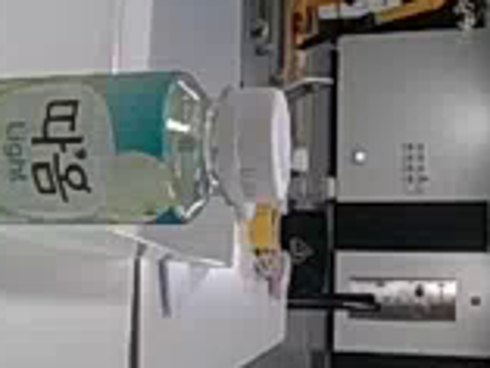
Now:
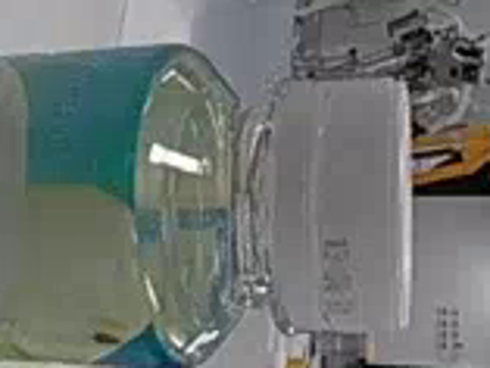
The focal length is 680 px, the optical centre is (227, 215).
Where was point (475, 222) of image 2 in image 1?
[441, 58]
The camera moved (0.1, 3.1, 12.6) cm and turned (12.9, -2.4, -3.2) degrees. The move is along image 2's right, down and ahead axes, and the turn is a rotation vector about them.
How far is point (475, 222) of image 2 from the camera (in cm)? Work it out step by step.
Match in image 1: (441, 58)
Lens distortion: small
Corrected for the turn = (441, 58) rotated by (-12.9, 2.4, 3.2) degrees = (471, 225)
Shift in x = 471 - 475 = -4 px, too small to triangulate
Estimated depth ≈ 794.3 cm
